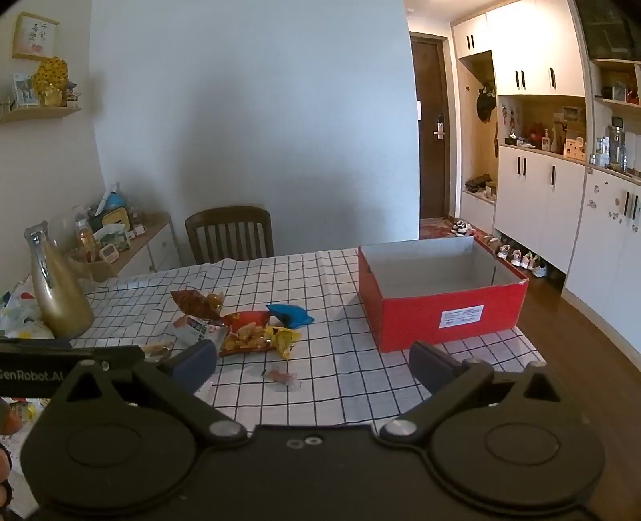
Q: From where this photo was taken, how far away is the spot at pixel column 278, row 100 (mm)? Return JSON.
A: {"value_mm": 1200}
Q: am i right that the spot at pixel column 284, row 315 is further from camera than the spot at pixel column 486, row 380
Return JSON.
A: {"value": true}
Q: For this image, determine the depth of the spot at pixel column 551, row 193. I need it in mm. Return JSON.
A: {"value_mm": 1626}
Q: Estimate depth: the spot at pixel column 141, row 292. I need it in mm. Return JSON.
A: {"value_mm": 740}
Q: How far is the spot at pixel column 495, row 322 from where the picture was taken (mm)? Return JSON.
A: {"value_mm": 464}
